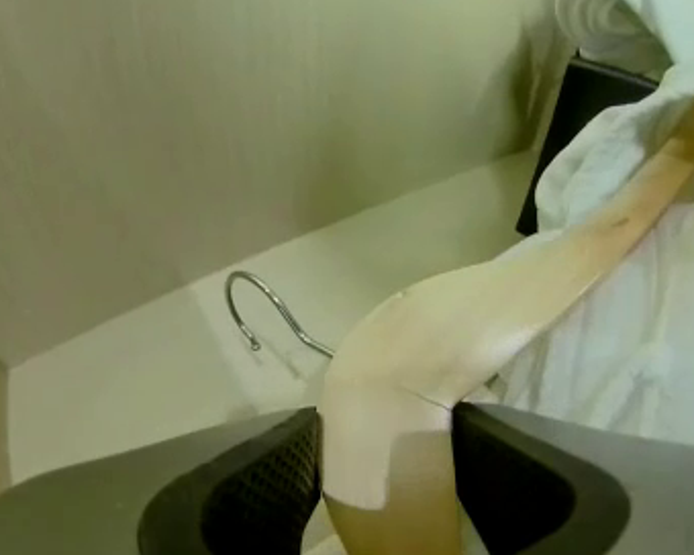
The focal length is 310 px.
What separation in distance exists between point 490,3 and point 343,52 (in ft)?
0.777

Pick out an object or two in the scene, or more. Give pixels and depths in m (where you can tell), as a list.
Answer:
- light wooden hanger (421, 337)
- metal hook (286, 311): 0.260 m

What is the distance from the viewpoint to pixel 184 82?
17.1cm

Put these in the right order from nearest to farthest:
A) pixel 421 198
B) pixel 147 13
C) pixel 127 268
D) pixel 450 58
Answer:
pixel 147 13 → pixel 127 268 → pixel 450 58 → pixel 421 198

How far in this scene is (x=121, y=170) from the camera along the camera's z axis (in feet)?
0.587

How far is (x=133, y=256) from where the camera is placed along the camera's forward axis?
21.9 cm

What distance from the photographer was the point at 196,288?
0.267 metres

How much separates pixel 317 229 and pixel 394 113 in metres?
0.152

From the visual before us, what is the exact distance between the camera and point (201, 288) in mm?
267

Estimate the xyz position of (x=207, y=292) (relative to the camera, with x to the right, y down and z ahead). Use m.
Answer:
(-0.124, 0.015, 0.266)

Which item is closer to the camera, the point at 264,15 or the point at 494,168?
the point at 264,15

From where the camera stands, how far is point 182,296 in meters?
0.259

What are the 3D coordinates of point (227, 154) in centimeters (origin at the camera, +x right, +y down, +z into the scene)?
(-9.4, -9.3, 22.3)

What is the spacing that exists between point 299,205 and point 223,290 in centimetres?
10.8

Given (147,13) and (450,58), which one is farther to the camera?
(450,58)

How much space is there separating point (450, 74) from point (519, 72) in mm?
183

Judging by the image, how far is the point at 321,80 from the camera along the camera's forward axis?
230 millimetres

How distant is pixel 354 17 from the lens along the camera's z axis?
206 millimetres
